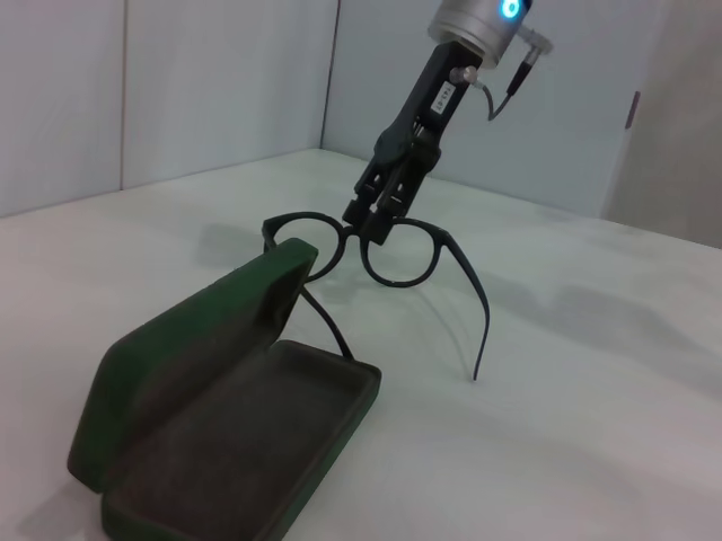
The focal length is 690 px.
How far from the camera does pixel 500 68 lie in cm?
84.2

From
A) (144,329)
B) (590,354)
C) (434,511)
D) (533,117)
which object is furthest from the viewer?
(533,117)

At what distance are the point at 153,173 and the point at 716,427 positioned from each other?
523mm

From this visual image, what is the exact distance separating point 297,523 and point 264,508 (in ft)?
0.051

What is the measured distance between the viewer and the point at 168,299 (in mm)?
460

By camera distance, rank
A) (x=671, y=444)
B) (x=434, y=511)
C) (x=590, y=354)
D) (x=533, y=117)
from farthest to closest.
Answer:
(x=533, y=117) → (x=590, y=354) → (x=671, y=444) → (x=434, y=511)

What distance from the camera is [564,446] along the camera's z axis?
1.207 feet

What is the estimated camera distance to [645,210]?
0.843 m

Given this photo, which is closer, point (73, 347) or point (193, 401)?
point (193, 401)

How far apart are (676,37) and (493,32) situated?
454 mm

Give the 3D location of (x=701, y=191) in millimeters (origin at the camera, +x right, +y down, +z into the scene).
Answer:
(411, -98, 821)

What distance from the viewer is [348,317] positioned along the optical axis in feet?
1.562

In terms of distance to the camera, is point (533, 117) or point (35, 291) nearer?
point (35, 291)

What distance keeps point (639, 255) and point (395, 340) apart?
1.265 feet

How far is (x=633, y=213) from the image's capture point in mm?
847

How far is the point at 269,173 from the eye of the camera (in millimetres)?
796

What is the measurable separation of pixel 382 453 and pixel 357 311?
161mm

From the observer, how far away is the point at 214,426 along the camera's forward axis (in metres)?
0.326

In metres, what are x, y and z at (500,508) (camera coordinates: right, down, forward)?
(0.066, 0.107, 0.314)

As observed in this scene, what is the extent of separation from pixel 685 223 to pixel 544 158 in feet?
0.608

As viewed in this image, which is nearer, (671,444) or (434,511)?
(434,511)

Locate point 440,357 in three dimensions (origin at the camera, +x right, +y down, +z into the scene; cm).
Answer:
(5.6, 5.4, 44.1)

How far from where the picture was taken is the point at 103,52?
57.2cm
